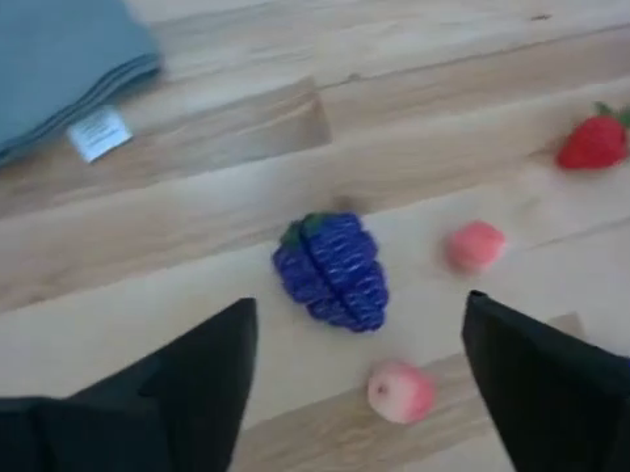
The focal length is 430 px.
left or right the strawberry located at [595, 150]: right
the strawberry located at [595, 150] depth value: 24 cm
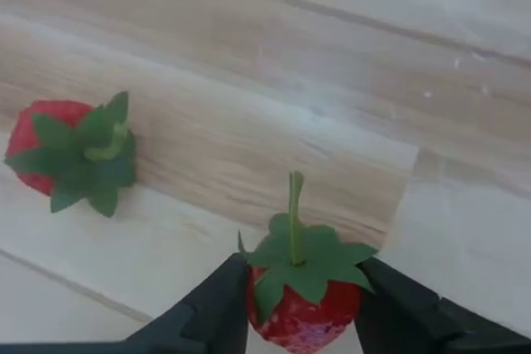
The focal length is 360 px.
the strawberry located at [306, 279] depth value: 9 cm
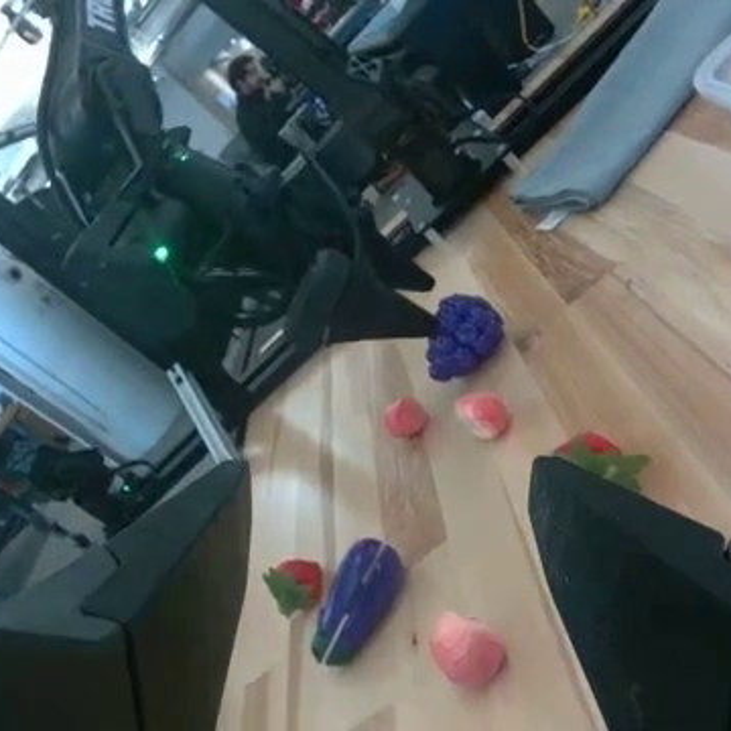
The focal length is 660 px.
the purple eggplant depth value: 37 cm
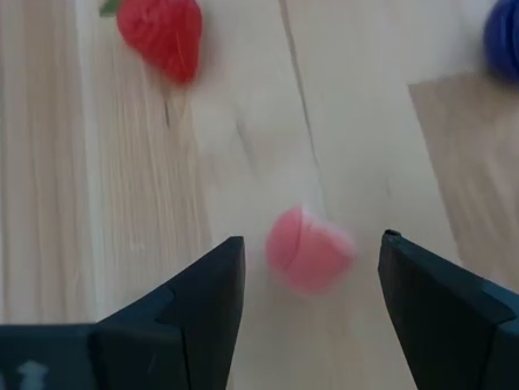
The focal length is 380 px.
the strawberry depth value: 13 cm
